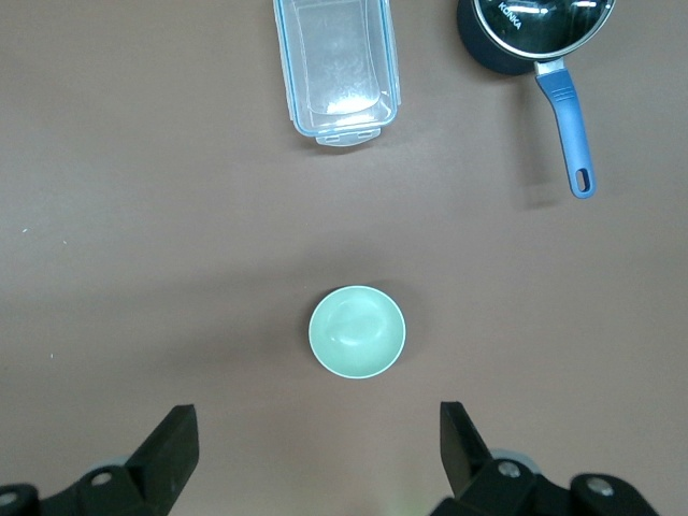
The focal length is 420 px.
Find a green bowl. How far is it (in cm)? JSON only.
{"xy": [357, 330], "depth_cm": 62.5}
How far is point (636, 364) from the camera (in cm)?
63.8
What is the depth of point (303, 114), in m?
0.537
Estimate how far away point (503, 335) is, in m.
0.631
